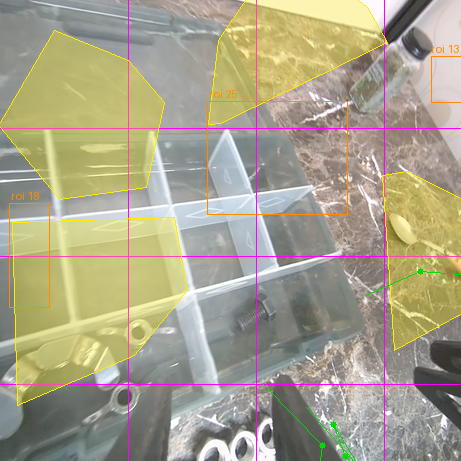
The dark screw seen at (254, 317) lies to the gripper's right.
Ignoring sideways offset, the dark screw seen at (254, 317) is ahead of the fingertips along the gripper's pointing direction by 125 mm.
